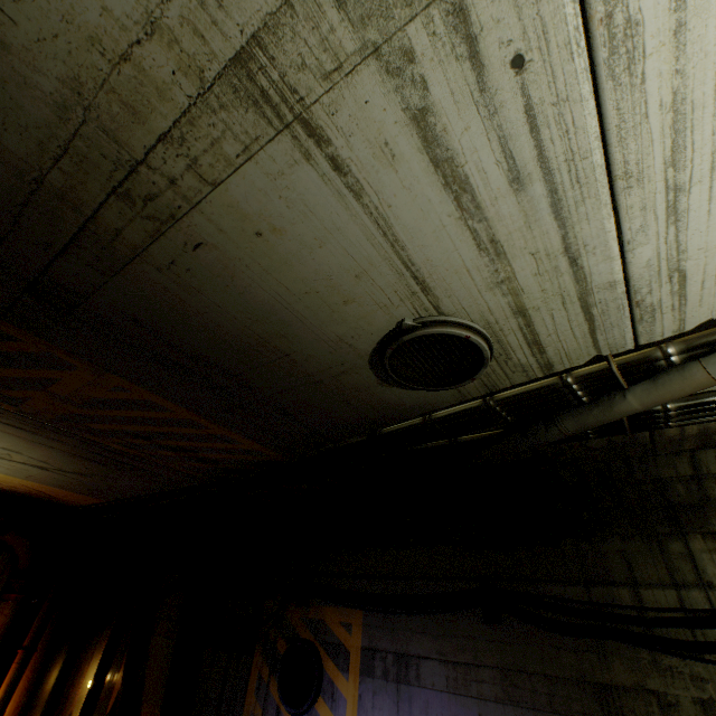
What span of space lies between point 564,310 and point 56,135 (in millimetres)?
2818

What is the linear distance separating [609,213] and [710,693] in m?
4.24

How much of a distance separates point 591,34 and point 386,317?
5.17 feet

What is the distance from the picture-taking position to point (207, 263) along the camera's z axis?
7.09ft

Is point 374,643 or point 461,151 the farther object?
point 374,643

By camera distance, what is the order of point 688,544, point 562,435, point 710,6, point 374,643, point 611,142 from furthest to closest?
point 374,643, point 688,544, point 562,435, point 611,142, point 710,6

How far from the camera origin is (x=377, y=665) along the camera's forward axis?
4.68m

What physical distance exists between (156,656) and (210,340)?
7.83 metres

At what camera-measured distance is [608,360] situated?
2463 mm

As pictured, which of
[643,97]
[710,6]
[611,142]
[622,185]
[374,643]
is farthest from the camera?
[374,643]

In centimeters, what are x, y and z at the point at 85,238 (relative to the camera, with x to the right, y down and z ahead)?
(-159, -69, 208)

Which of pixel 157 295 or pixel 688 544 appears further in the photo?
pixel 688 544

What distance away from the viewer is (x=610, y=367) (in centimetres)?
244

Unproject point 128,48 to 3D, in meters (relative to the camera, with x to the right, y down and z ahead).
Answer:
(-0.86, -1.16, 1.34)

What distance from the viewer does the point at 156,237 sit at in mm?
2037

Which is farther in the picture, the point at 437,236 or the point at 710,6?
the point at 437,236

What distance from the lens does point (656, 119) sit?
4.56ft

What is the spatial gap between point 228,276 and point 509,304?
5.78ft

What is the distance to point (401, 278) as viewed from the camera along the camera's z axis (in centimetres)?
213

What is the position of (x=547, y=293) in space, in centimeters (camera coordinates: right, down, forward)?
(113, -38, 214)

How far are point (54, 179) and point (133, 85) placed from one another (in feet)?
2.45

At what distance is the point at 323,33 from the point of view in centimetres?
126

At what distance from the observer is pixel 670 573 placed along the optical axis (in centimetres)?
358
